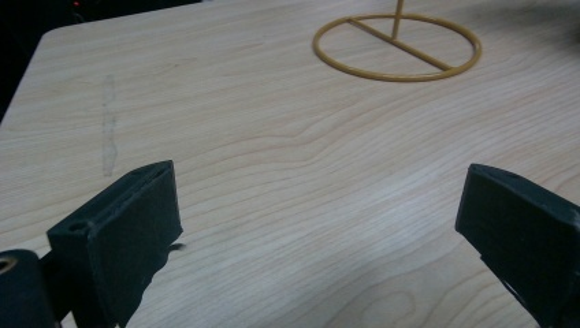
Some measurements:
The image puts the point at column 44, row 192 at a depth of 18 cm.
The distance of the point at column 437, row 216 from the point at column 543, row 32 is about 29 cm.
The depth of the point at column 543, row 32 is 30 cm.
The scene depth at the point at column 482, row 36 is 30 cm.
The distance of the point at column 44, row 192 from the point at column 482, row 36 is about 40 cm.
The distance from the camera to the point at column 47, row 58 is 33 cm.
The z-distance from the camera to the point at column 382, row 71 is 26 cm.
